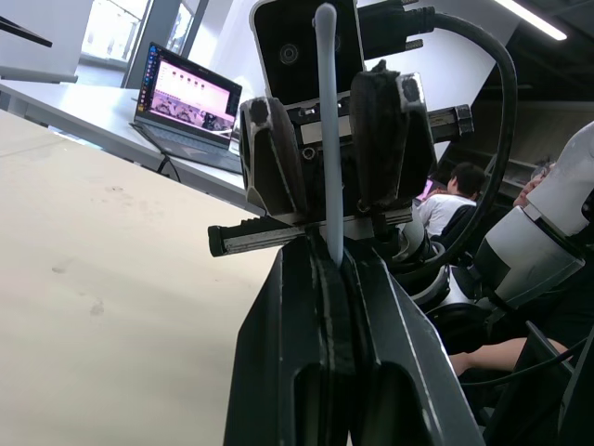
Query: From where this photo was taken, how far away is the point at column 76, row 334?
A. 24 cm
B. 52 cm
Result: A. 24 cm
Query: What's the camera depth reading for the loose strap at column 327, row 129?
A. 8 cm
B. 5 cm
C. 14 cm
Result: A. 8 cm
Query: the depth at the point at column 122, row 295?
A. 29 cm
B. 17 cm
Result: A. 29 cm
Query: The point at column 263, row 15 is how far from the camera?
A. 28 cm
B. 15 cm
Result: B. 15 cm
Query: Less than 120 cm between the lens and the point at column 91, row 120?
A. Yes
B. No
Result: A. Yes
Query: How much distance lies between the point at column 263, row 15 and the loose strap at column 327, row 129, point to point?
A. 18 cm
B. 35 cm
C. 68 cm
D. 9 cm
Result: D. 9 cm
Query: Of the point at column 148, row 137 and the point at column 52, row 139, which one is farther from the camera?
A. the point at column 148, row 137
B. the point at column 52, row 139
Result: A. the point at column 148, row 137
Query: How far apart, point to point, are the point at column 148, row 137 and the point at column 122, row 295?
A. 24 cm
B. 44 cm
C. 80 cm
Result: C. 80 cm
